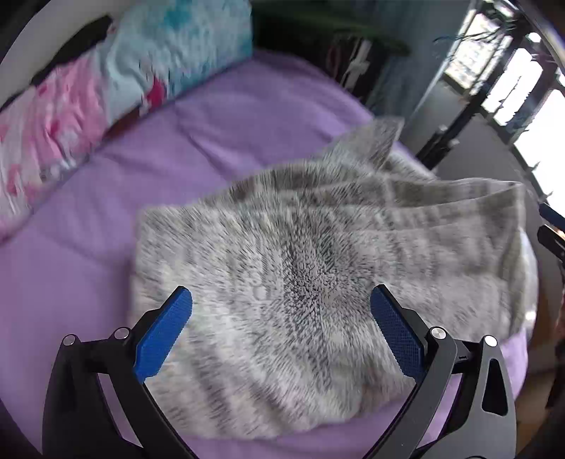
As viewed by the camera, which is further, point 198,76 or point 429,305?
point 198,76

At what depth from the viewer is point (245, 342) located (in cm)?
18.0

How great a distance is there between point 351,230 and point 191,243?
0.516 feet

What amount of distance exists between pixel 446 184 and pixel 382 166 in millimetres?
103

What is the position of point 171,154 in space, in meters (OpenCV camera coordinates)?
(-0.176, -0.122, 0.305)

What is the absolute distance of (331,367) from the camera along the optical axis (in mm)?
177

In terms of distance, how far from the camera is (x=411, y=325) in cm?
7.1

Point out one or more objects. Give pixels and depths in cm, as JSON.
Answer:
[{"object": "fuzzy grey-and-white garment", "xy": [317, 247], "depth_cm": 20.9}, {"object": "purple bed", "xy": [176, 159], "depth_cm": 30.1}]

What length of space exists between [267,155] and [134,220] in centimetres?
21.3

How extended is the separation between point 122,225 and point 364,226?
0.304m

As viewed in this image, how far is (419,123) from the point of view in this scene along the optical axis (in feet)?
2.184

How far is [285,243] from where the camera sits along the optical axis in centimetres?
21.0

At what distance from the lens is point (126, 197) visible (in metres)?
0.262

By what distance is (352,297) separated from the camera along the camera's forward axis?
20.3 centimetres

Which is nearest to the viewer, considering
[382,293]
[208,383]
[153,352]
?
[153,352]

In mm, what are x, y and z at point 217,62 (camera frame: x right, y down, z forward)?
(-134, -352, 346)

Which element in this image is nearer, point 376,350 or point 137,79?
point 376,350

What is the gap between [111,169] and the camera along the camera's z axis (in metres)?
0.278
